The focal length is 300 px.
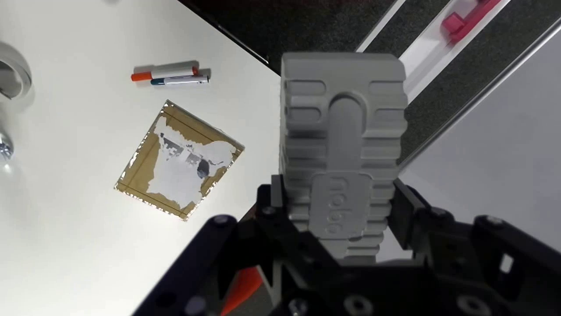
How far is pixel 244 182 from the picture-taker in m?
0.80

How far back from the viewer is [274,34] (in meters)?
1.32

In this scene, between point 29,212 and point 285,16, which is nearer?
point 29,212

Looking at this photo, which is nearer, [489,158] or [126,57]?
[489,158]

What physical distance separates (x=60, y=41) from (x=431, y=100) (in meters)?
1.54

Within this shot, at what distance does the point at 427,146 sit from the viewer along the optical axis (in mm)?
608

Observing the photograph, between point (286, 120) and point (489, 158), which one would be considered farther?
point (489, 158)

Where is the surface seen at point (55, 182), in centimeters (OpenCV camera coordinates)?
(-56.1, 6.3, 76.2)

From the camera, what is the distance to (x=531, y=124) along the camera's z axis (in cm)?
46.3

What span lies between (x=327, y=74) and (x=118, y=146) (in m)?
0.71

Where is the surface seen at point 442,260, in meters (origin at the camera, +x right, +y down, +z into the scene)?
(0.050, 0.031, 0.090)

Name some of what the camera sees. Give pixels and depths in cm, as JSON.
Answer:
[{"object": "white table", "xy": [79, 245], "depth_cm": 87.5}, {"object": "tape roll", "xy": [24, 74], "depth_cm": 62.0}, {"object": "eraser", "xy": [346, 140], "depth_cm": 14.1}]

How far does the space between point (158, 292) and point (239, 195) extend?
2.443ft

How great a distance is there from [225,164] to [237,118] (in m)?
0.13

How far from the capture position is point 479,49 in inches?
55.81

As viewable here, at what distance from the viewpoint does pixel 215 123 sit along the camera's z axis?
0.71 m

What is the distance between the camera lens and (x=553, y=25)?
20.69 inches

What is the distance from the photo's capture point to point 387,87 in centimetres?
13.6
